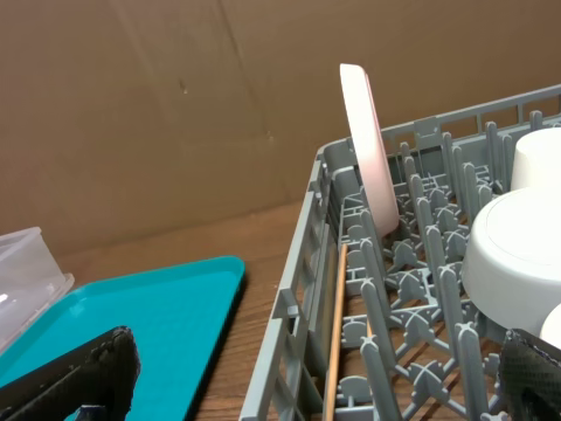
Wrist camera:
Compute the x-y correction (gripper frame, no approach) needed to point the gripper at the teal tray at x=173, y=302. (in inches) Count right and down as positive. -7.2, 9.2
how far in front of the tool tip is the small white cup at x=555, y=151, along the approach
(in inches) 8.5
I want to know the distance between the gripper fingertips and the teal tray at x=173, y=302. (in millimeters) 431
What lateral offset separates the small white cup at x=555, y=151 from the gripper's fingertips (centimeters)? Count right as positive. 18.6
